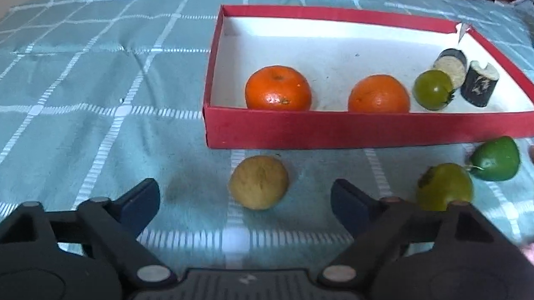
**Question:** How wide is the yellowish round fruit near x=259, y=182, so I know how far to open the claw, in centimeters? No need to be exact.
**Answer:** 3 cm

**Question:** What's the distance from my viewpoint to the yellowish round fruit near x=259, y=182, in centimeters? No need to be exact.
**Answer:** 15 cm

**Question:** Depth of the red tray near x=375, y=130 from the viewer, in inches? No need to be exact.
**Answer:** 8 in

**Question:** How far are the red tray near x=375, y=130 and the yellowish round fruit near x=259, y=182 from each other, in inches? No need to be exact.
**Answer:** 3 in

